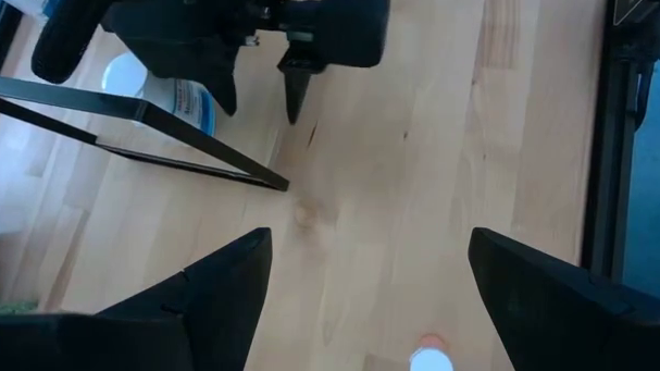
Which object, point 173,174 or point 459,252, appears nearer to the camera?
point 459,252

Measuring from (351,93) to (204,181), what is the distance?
174 millimetres

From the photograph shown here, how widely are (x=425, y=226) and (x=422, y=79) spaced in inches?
5.37

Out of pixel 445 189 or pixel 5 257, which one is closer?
pixel 445 189

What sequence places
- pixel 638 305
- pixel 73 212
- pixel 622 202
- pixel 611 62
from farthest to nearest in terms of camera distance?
pixel 73 212, pixel 611 62, pixel 622 202, pixel 638 305

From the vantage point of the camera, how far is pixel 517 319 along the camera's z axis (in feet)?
0.267

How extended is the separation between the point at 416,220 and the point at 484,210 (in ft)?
0.181

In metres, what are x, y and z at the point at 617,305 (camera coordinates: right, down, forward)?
(0.050, 0.021, 0.059)

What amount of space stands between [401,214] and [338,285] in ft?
0.269

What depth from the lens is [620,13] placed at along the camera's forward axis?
0.886 feet

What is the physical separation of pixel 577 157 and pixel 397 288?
180 mm

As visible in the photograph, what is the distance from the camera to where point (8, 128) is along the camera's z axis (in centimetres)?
46.6

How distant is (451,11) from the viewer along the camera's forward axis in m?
0.332

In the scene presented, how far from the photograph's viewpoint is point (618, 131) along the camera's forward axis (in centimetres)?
27.2

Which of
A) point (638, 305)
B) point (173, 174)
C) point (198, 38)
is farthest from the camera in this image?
point (173, 174)

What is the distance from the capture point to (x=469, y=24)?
325mm

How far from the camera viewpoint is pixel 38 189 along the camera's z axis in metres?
0.428

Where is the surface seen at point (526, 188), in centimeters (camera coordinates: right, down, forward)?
(16.0, 0.3, 28.1)

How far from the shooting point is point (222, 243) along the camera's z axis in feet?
1.129

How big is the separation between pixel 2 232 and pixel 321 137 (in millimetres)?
410

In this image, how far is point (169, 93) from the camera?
25.8 centimetres

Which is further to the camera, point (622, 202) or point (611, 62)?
point (611, 62)

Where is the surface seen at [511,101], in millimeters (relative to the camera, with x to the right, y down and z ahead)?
(157, -72, 299)
